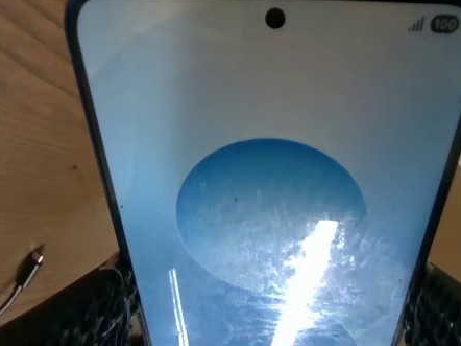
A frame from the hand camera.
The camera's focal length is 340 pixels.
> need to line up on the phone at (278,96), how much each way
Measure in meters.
right 0.002 m, up 0.054 m
